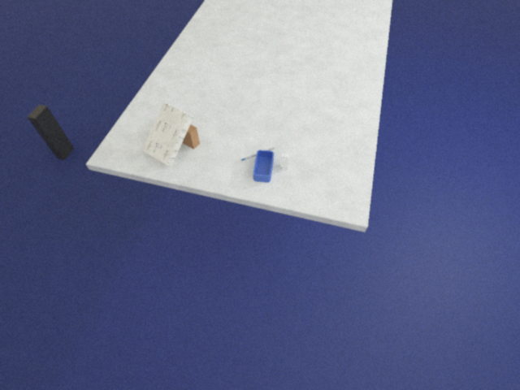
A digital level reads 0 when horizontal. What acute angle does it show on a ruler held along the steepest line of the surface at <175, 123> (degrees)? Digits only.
39
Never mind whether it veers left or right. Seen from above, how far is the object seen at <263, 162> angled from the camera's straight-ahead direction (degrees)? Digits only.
8
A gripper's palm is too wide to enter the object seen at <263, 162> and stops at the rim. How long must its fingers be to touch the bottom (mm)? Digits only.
27
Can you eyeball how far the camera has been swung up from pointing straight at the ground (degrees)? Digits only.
35
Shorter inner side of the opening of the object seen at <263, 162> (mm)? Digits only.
46
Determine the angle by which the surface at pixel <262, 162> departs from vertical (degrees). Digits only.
89
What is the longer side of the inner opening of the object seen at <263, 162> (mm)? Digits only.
95
